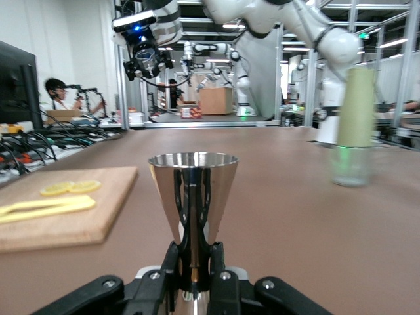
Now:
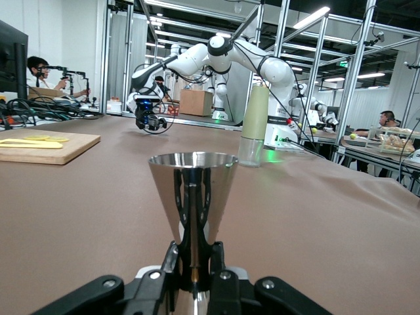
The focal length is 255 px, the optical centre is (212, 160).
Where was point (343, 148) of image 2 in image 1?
[405, 130]
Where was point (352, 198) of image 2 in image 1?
out of view
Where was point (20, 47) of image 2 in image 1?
[27, 69]
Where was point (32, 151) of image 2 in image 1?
[52, 225]
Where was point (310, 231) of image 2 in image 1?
out of view
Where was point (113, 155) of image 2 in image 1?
hidden
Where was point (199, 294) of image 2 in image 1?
moved
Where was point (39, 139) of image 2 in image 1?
[61, 192]
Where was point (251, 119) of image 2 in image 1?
[352, 119]
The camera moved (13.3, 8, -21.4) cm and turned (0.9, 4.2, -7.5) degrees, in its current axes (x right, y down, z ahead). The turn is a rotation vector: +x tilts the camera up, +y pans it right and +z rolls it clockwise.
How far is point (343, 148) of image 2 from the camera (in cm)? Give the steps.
Match in image 1: (405, 130)
Lens distortion: small
Without the rotation = (405, 130) rotated by (-0.9, -4.2, 7.5) degrees = (379, 158)
Disparity in x = 379 - 343 = 36 px
Pixels from centre = 379 - 212 = 167 px
Depth = (focal length * move right - pixels from centre * move ahead) / disparity = (255 * 13.3 - 167 * (-21.4)) / 36 = (3391.5 - (-3573.8)) / 36 = 6965.3 / 36 = 193.5 cm
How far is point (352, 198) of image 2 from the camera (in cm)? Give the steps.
Match in image 1: out of view, so can't triangulate
Estimated depth ~ 56.6 cm
